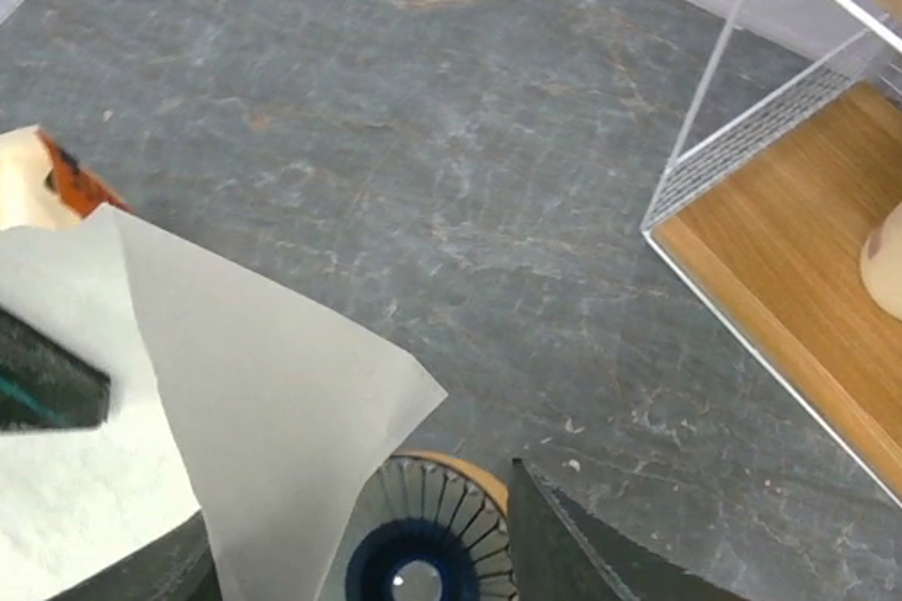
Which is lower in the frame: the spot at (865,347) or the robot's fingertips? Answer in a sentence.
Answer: The robot's fingertips are lower in the frame.
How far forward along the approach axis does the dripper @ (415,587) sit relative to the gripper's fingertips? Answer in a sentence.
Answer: In the pointing direction, the distance still to close between the jaws and the dripper @ (415,587) is 7.3 cm.
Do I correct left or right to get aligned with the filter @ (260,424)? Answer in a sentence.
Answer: Relative to my fingers, the filter @ (260,424) is on my left.
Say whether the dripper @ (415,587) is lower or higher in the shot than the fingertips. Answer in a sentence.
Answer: In the shot, the dripper @ (415,587) appears lower than the fingertips.
